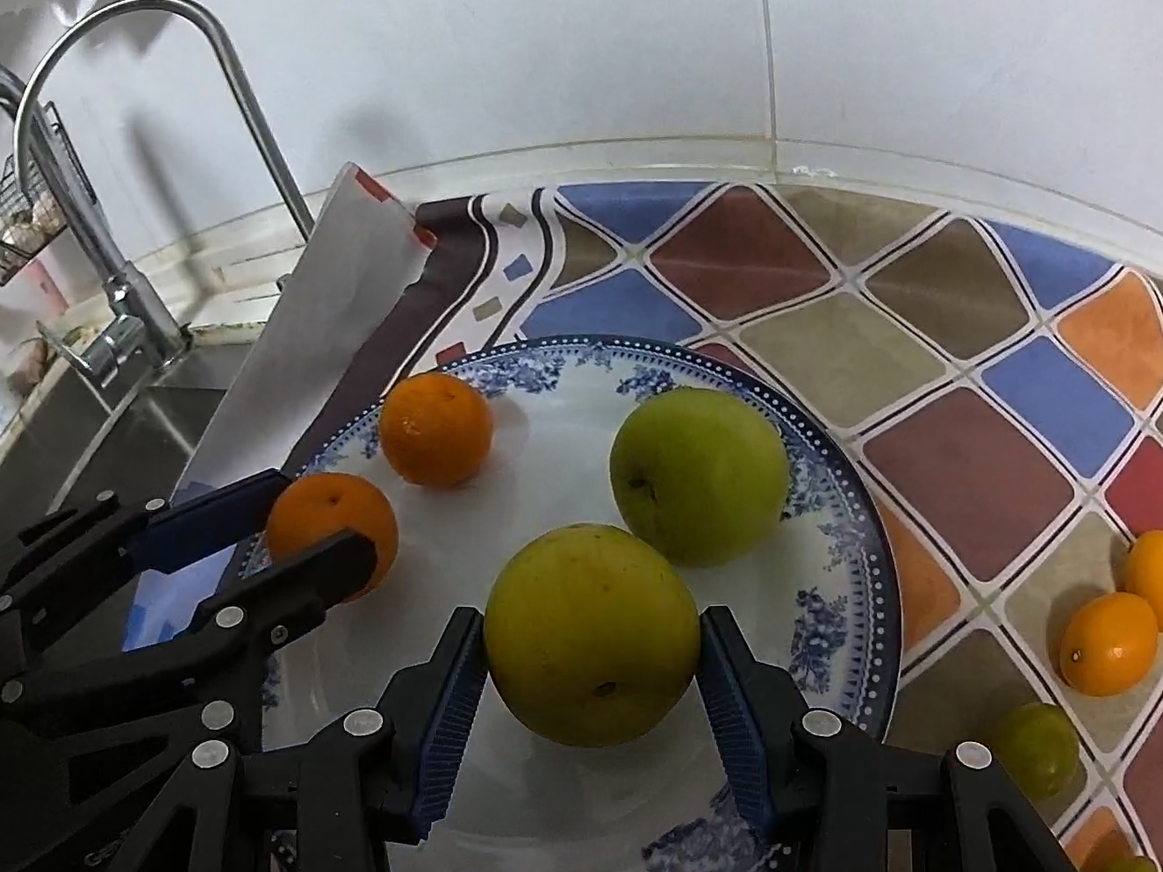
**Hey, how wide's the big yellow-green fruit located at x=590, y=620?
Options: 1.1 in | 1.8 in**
1.8 in

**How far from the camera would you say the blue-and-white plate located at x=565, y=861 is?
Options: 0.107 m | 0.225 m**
0.107 m

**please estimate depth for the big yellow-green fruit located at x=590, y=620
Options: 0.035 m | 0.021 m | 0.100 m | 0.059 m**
0.100 m

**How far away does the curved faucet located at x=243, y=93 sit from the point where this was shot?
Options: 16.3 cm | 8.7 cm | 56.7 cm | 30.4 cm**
16.3 cm

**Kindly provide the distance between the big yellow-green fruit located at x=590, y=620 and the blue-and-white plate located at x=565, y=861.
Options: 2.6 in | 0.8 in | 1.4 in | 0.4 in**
2.6 in

